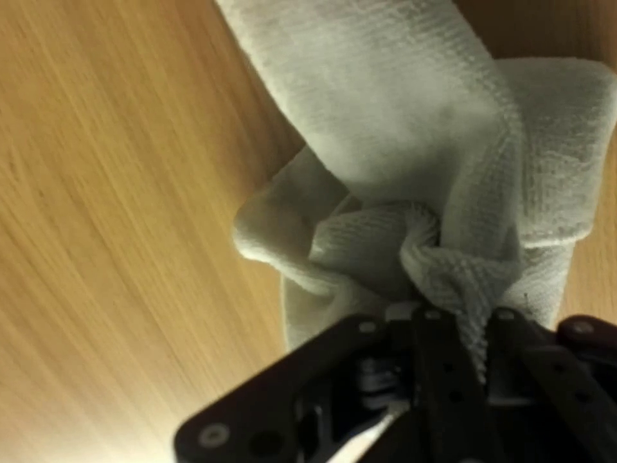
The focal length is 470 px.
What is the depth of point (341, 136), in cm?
16.0
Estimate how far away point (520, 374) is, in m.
0.101
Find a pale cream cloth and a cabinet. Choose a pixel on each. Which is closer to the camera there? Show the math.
Pale cream cloth: at (407, 123), depth ≈ 15.0 cm
Cabinet: at (99, 245), depth ≈ 21.6 cm
Depths: 15.0 < 21.6
Closer: pale cream cloth
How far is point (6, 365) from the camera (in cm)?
26.1
